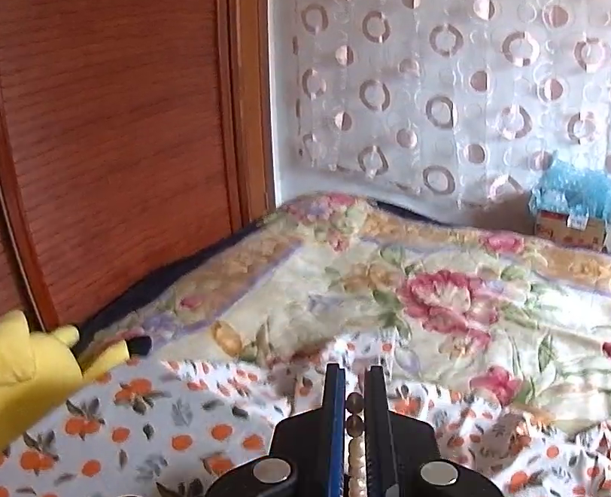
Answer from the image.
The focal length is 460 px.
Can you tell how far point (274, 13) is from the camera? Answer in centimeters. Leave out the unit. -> 209.3
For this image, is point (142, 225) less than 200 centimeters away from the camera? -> Yep.
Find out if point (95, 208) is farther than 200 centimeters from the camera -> Nope.
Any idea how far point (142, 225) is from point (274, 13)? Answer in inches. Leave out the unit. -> 58.6
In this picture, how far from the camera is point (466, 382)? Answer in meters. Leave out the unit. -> 0.813
